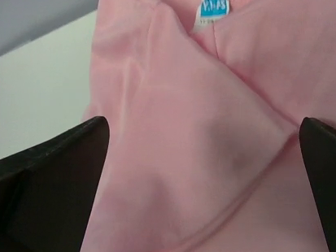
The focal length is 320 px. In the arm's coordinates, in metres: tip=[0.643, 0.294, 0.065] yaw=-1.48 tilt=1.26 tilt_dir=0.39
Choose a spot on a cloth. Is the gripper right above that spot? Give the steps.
Cloth: at (271, 63)
Going straight down, the gripper lands at: (235, 128)
Offset right in the image ≈ 0.022 m
Offset up in the image ≈ 0.032 m
Image right, in the arm's axes = (cos(yaw), sin(yaw)) = (cos(-1.48), sin(-1.48)) = (0.091, -0.996)
Image up, in the arm's axes = (-sin(yaw), cos(yaw)) = (0.996, 0.091)
Move = offset right * image right + offset up * image up = 0.022 * (0.091, -0.996) + 0.032 * (0.996, 0.091) = (0.034, -0.019) m
Goal = tip + move = (0.643, 0.294) + (0.034, -0.019) = (0.677, 0.275) m
Distance to move = sqrt(0.034^2 + (-0.019)^2) = 0.039 m
Lined up (within 0.02 m)? 0.039 >= 0.02, so no
